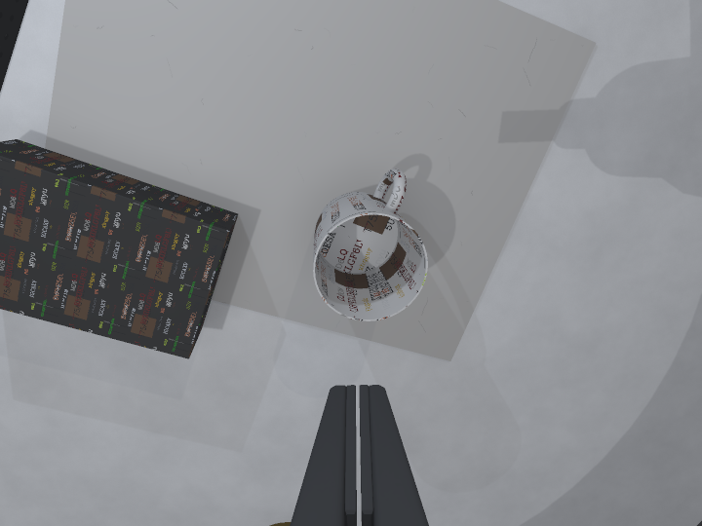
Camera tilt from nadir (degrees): 21
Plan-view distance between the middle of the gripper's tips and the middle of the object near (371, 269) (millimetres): 65
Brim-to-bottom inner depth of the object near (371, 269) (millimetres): 91
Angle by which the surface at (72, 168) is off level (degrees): 90
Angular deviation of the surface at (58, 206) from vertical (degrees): 90
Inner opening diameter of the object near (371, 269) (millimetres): 82
